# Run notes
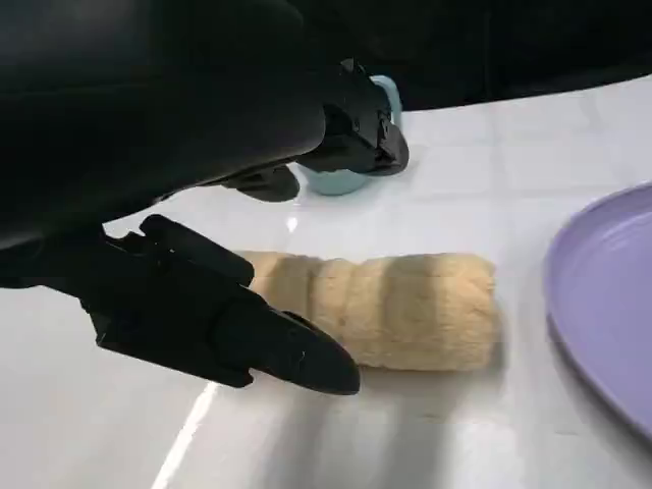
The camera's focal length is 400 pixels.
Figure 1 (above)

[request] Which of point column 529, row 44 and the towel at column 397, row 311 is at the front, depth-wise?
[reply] towel at column 397, row 311
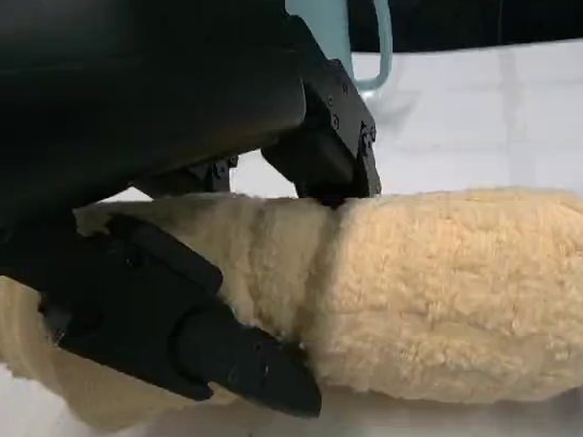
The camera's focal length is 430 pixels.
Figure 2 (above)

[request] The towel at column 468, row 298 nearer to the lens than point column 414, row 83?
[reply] Yes
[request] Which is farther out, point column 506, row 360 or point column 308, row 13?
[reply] point column 308, row 13
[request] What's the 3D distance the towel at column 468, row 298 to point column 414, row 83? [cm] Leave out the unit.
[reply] 28.7
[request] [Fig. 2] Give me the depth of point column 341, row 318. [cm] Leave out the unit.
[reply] 11.0
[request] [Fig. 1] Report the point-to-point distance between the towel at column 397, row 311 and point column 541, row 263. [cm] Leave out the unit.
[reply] 12.0
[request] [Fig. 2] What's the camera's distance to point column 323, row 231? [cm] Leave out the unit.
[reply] 11.5
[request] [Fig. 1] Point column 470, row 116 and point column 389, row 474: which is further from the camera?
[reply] point column 470, row 116
